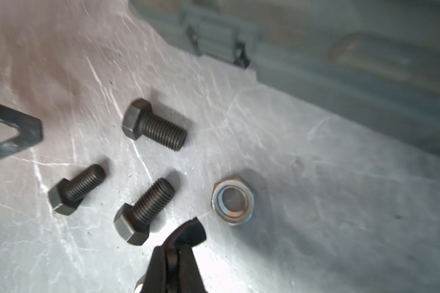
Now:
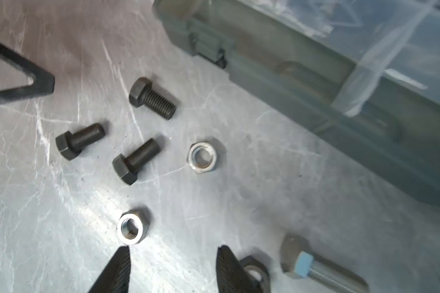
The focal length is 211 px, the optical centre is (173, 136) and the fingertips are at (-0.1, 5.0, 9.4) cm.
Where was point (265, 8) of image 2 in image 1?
out of view
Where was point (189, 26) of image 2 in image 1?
[184, 18]
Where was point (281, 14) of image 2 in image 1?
out of view
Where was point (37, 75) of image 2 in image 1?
[18, 124]
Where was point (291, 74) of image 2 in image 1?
[357, 53]
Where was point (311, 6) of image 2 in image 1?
out of view
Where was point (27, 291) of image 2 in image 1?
out of view
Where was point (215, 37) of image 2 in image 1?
[226, 27]
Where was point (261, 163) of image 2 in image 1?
[325, 200]
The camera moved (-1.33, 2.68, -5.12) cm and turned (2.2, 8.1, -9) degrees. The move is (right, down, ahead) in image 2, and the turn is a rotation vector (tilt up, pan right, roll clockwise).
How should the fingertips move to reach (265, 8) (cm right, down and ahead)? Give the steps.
Same point in image 1: out of view, so can't triangulate
Estimated depth ≈ 17.7 cm
Right of the camera ≈ 7.8 cm
Down from the camera ≈ -10.1 cm
From the fingertips = (right, down, depth) − fingertips = (7.8, -10.1, 17.7) − (-0.1, 5.0, 9.4) = (7.9, -15.1, 8.3) cm
Would the fingertips close on that exact spot? no
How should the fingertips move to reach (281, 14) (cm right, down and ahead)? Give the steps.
Same point in image 1: out of view, so can't triangulate
Estimated depth ≈ 17.2 cm
Right of the camera ≈ 8.9 cm
Down from the camera ≈ -9.4 cm
From the fingertips = (right, down, depth) − fingertips = (8.9, -9.4, 17.2) − (-0.1, 5.0, 9.4) = (9.0, -14.4, 7.8) cm
Would the fingertips close on that exact spot? no
